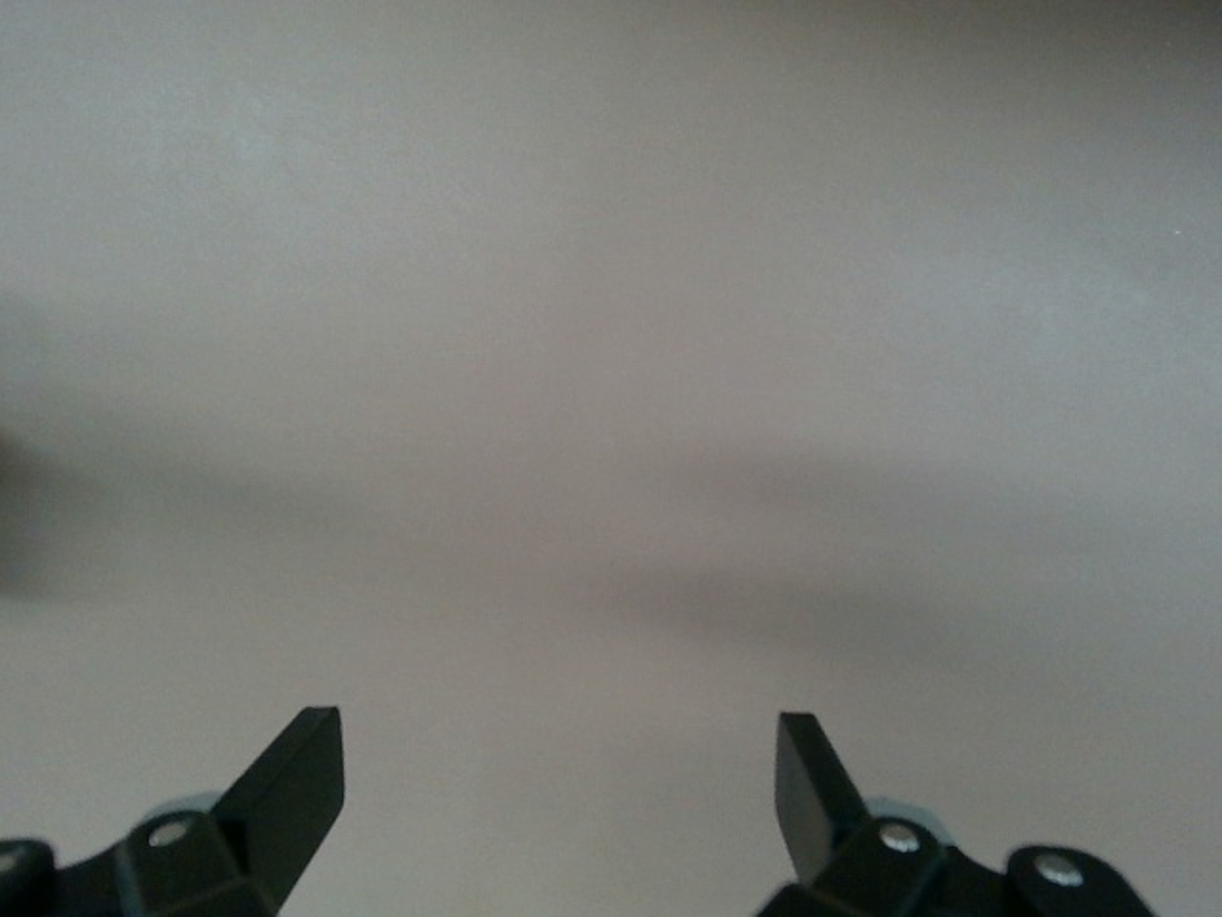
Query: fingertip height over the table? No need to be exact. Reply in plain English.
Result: The tips are 307 millimeters up.
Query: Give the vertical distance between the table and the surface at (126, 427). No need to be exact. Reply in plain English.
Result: It's 0 millimeters up.
